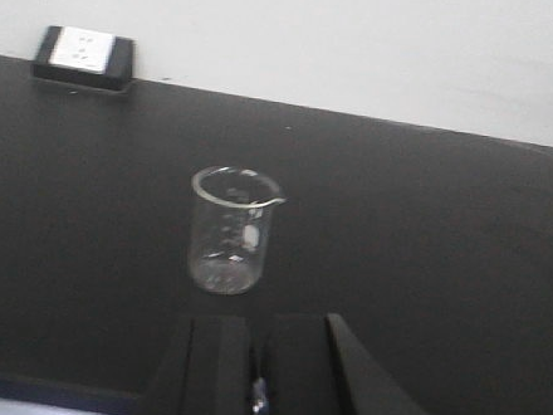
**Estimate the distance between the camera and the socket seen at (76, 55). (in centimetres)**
Maybe 102.0 cm.

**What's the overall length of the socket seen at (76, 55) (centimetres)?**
Around 14.7 cm, longest side.

